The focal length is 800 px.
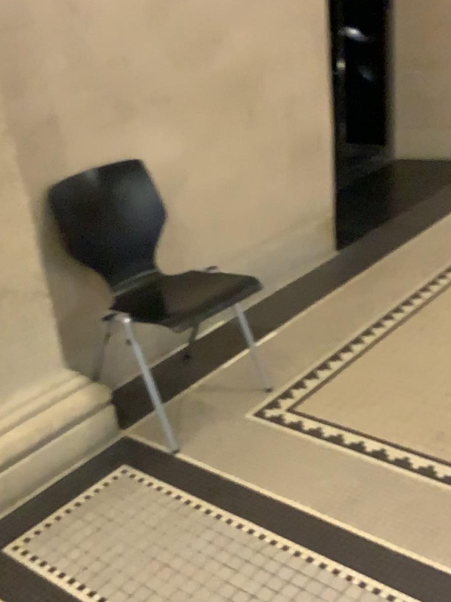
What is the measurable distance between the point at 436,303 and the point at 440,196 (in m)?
1.51

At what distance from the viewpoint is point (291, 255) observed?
378 cm

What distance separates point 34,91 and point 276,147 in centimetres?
129

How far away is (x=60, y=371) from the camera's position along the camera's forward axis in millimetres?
2588

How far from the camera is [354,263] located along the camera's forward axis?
12.7 feet

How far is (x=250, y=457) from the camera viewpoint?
8.24 feet

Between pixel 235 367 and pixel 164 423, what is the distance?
0.44 meters

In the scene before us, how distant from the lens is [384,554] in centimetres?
206

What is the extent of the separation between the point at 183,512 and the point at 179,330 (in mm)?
561

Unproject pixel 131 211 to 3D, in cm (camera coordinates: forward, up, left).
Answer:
(283, 31, 33)

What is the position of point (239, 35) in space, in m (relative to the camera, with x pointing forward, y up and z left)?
(3.20, 1.04, -0.05)

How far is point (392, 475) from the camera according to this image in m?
2.35

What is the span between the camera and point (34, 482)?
245cm

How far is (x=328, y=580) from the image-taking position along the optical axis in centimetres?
199

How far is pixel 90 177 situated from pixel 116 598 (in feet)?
4.58

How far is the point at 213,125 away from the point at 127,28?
0.56m

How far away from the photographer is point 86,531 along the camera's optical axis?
2.26 m

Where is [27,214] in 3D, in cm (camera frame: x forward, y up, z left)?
(239, 26, 59)
